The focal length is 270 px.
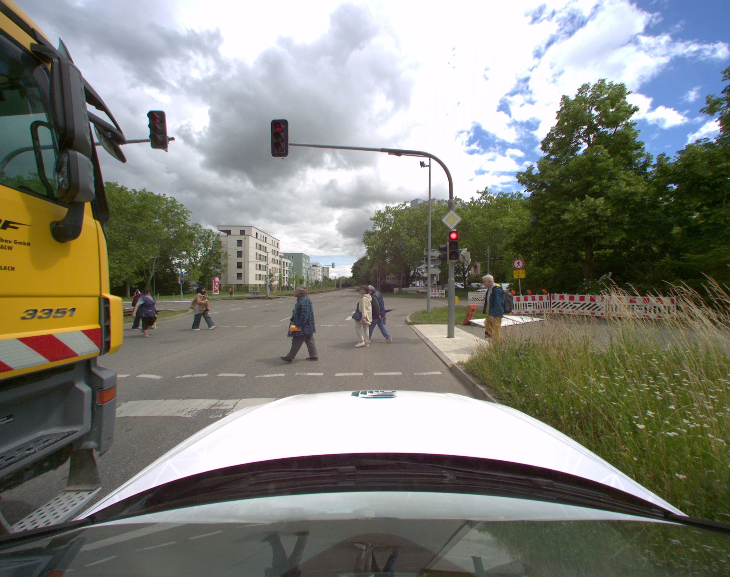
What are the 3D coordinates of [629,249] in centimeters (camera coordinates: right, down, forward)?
(1405, -198, 1477)

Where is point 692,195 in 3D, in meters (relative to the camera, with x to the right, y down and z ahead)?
(12.88, -3.60, 10.90)

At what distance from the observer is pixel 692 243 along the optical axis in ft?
36.8

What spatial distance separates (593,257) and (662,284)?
12.7ft

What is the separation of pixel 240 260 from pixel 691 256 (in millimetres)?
76825

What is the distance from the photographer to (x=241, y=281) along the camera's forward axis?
71.5 m

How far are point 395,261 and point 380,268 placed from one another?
10.6 meters

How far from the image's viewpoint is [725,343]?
8.79 feet

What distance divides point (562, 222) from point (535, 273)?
552 centimetres

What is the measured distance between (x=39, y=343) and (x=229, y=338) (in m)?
7.69

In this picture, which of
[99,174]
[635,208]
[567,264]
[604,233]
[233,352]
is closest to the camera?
[99,174]

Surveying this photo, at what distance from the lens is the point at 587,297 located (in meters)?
13.0

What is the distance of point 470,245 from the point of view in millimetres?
33195

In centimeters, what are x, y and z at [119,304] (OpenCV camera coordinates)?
(-158, 11, 173)

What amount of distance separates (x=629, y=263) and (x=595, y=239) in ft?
12.0

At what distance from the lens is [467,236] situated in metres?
34.5

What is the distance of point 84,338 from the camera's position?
5.29 feet

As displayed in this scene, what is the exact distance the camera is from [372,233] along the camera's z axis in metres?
44.2

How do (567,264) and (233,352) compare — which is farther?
(567,264)

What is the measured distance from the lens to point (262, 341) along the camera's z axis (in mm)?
7999

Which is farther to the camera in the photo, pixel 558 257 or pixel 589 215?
pixel 558 257

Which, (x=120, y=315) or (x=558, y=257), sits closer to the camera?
(x=120, y=315)

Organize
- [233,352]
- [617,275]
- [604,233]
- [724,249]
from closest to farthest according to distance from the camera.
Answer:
[233,352], [724,249], [604,233], [617,275]
